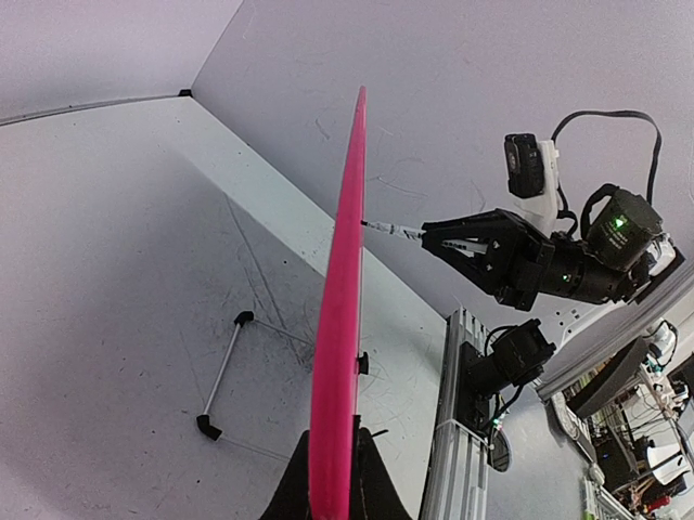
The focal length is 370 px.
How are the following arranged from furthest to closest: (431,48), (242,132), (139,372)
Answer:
(242,132), (431,48), (139,372)

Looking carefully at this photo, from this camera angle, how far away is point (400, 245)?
0.71 m

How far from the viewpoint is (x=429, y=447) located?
437 mm

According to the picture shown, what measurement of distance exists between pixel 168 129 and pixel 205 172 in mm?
119

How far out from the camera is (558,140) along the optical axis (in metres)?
0.55

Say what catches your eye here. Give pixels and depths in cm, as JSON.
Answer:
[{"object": "thin strip", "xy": [343, 291], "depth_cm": 6.5}]

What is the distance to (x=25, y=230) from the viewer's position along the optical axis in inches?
10.94

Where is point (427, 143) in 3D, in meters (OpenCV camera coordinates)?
(0.162, -0.197, 0.632)

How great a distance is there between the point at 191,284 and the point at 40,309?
6.69 inches

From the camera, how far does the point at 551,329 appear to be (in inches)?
19.34

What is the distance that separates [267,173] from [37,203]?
0.42 metres

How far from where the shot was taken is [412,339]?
0.59 m

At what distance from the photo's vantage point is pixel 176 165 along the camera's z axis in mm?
510

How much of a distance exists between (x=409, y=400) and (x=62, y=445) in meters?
0.42

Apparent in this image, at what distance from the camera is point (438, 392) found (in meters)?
0.54

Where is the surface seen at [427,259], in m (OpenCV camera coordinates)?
(0.175, 0.012, 0.704)

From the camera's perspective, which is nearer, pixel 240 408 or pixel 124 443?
pixel 124 443

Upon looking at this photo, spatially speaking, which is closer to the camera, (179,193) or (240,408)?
(240,408)
